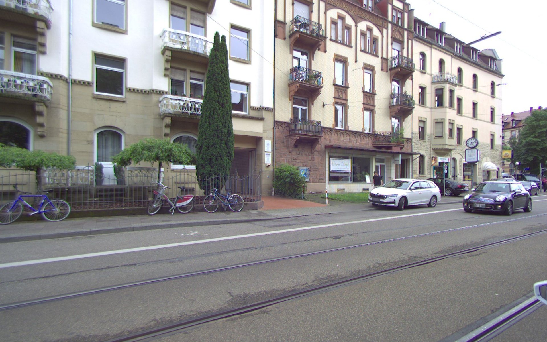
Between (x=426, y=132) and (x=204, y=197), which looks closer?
(x=204, y=197)

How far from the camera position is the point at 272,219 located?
987cm

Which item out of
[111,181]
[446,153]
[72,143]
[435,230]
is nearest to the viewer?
[435,230]

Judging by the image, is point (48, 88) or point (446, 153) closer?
point (48, 88)

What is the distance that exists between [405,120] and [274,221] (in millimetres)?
23728

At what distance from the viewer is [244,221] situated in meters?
9.45

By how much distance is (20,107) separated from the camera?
12.5 metres

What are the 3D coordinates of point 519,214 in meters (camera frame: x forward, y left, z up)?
(11.30, -9.83, -1.60)

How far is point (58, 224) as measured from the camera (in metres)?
7.76

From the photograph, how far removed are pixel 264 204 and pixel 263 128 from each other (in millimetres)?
7184

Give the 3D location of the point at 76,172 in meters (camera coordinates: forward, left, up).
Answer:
(13.84, 9.81, 0.03)

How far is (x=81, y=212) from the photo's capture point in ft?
29.2

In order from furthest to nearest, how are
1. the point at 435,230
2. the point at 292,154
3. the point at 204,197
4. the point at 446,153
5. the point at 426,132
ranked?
the point at 446,153
the point at 426,132
the point at 292,154
the point at 204,197
the point at 435,230

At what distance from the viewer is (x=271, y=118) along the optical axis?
1965cm

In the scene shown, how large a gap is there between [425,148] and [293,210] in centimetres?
2384

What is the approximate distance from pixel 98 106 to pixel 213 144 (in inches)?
287

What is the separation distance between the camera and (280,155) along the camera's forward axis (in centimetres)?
2022

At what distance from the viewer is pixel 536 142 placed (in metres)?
48.5

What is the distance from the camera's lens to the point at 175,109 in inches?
627

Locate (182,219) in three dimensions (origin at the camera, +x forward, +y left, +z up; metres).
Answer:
(8.94, 2.98, -1.43)

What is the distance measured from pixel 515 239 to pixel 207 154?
33.3 feet

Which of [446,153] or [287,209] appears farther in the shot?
[446,153]

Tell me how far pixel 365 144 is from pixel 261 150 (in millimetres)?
10740
